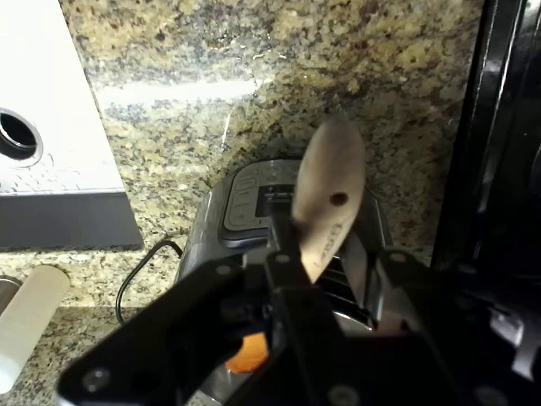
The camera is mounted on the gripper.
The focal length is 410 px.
Q1. How far is point (418, 194) from the wooden spatula near (332, 175)? Roughly is fine.
A1. 16 inches.

Q2. So which is further, the wooden spatula near (332, 175) or point (101, 117)?
A2. Point (101, 117).

Q3. How much more distant than point (337, 237) is point (157, 82)? Roughly is fine.
A3. 11 inches.

Q4. Need to know the nearer one: point (441, 269) or point (451, 381).
A4. Point (451, 381).

Q5. Between point (108, 73) and point (418, 194), which is further from where the shot was taken?
A5. Point (418, 194).

Q6. What distance is there between point (441, 269) and point (337, 237)? Roughly is fine.
A6. 18 inches.

